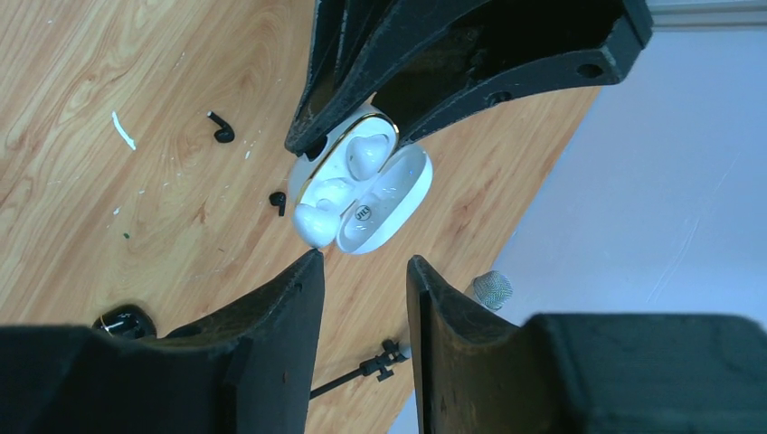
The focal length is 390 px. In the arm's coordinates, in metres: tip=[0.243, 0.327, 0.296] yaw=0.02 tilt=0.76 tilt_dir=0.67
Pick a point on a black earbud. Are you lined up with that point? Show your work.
Black earbud: at (224, 135)
Going straight down, the gripper lands at: (351, 251)
Gap right in the image ≈ 0.027 m (measured in the arm's xy plane; from this camera angle, the point appears left of the landing spot)
Gap up in the image ≈ -0.007 m (measured in the arm's xy plane; from this camera angle, the point appears above the landing spot)
Image right, in the arm's axes = (cos(yaw), sin(yaw)) = (cos(0.02), sin(0.02)) = (1.000, 0.020)
Image up, in the arm's axes = (-sin(yaw), cos(yaw)) = (-0.020, 1.000)
Move = gap right × image right + gap up × image up = 0.027 × (1.000, 0.020) + (-0.007) × (-0.020, 1.000) = (0.027, -0.006) m
Goal = tip + move = (0.243, 0.327) + (0.027, -0.006) = (0.270, 0.321) m
Distance to move = √(0.027² + (-0.006)²) = 0.028 m
Lined up (within 0.02 m)? 0.028 ≥ 0.02, so no
